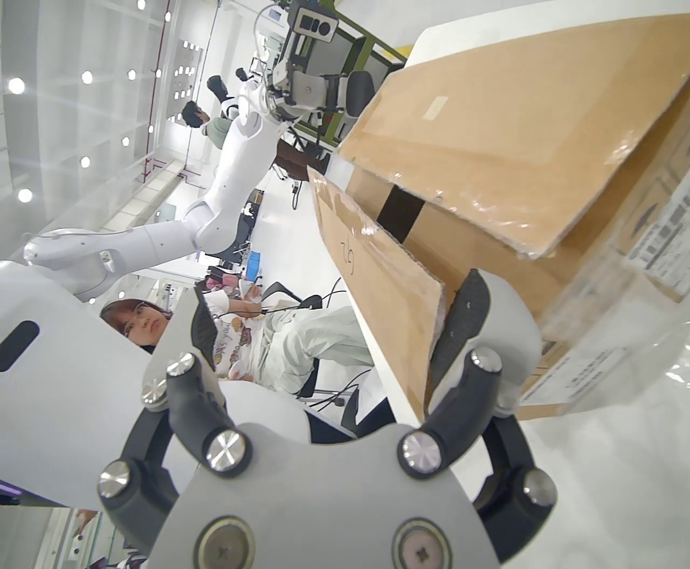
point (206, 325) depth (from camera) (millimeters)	103
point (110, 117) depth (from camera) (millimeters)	4859
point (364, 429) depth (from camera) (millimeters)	800
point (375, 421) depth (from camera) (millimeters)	768
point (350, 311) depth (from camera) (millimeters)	879
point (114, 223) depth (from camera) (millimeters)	5227
